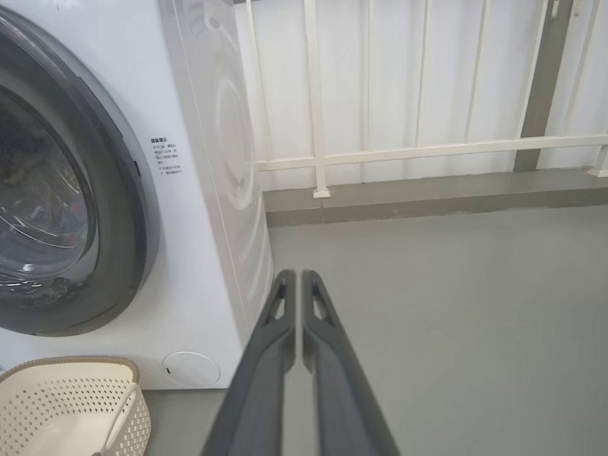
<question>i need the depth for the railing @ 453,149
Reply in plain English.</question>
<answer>The depth is 109.4 centimeters.</answer>
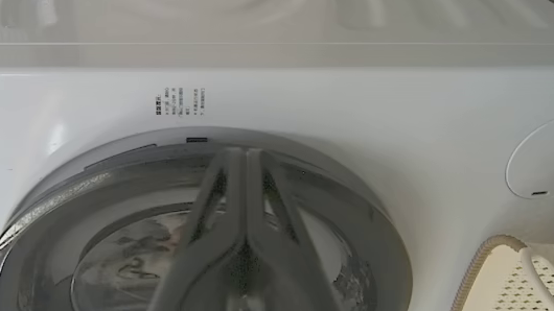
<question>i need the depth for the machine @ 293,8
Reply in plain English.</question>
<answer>The depth is 51.2 centimeters.</answer>
